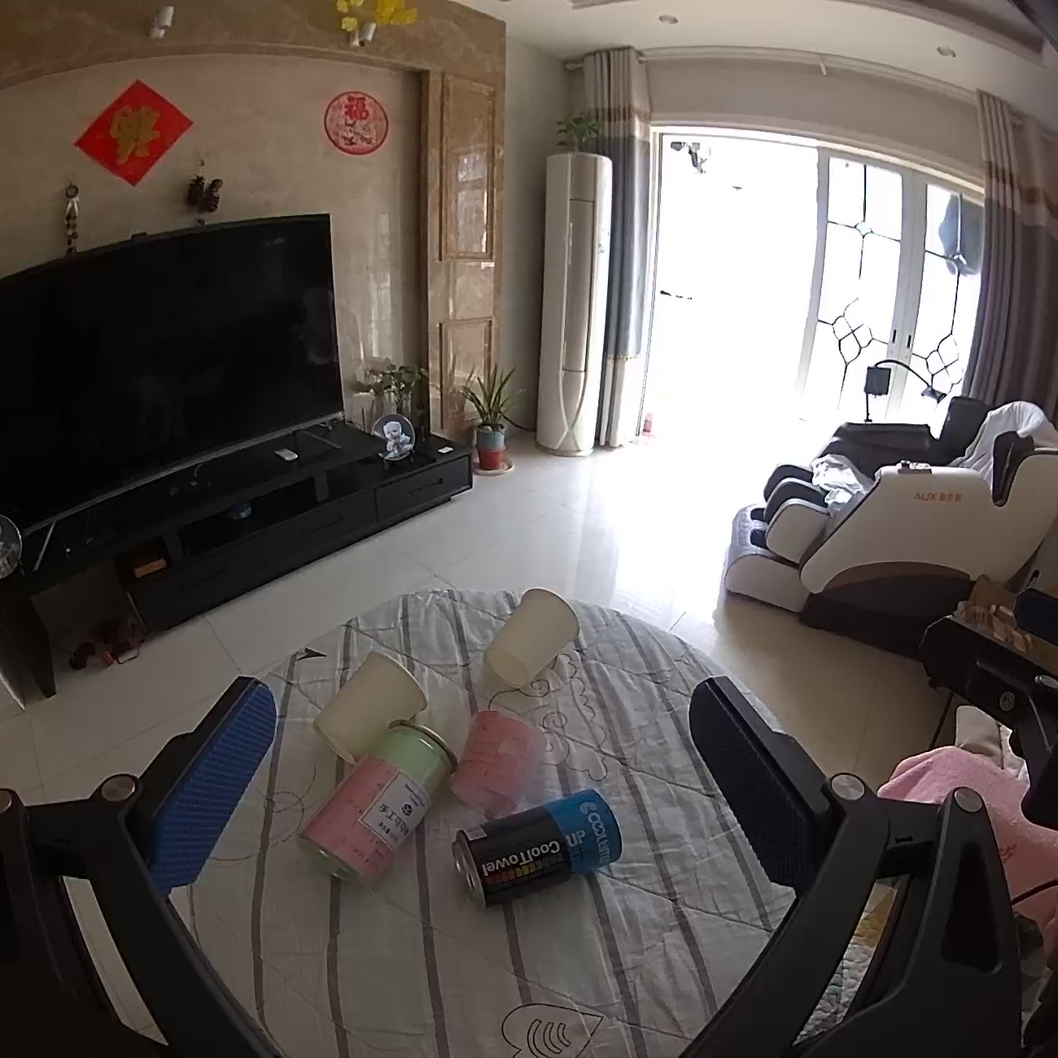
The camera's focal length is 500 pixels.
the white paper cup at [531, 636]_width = 6 cm
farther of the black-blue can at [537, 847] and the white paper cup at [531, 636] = the white paper cup
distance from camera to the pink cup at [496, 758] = 36 cm
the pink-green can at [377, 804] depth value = 32 cm
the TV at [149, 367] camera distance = 133 cm
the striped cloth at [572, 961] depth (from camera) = 26 cm
